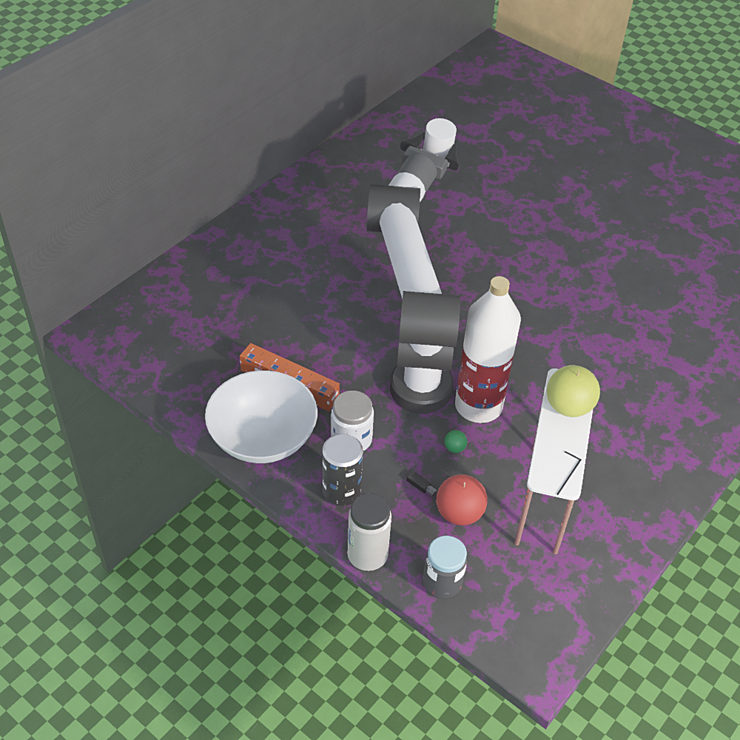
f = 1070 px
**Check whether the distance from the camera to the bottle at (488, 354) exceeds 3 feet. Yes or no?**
Yes

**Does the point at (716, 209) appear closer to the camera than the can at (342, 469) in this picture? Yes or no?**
No

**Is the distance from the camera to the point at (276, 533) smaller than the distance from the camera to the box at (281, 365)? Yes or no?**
No

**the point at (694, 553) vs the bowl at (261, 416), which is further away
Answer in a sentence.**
Between the point at (694, 553) and the bowl at (261, 416), the one lying at greater depth is the point at (694, 553).

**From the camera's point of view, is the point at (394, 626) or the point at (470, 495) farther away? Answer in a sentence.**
Of the two, the point at (470, 495) and the point at (394, 626), the farther is the point at (394, 626).

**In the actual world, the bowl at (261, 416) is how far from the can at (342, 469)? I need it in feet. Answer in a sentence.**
From the bowl at (261, 416) to the can at (342, 469) it is 0.9 feet.

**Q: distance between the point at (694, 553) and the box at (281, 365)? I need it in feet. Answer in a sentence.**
The real-world distance between the point at (694, 553) and the box at (281, 365) is approximately 4.6 feet.

